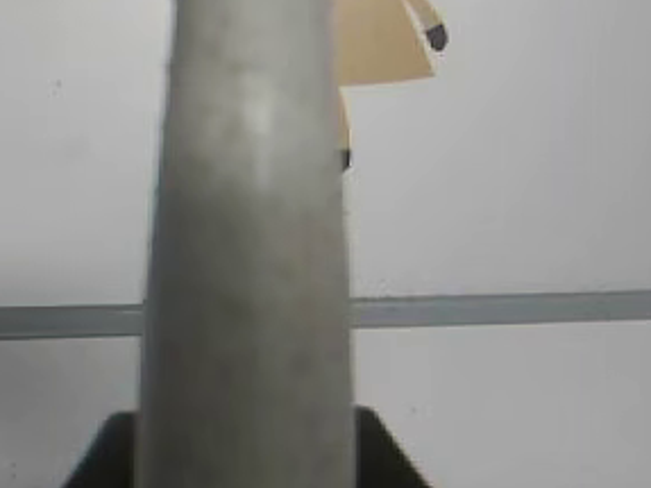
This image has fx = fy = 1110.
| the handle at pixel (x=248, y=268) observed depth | 0.09 meters |
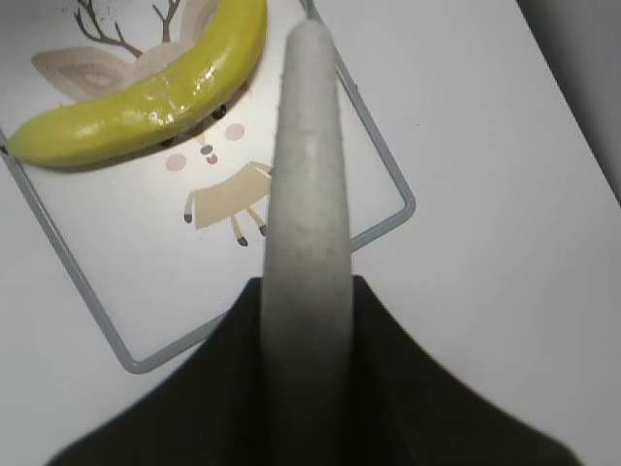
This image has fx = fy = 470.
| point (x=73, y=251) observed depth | 0.31 meters |
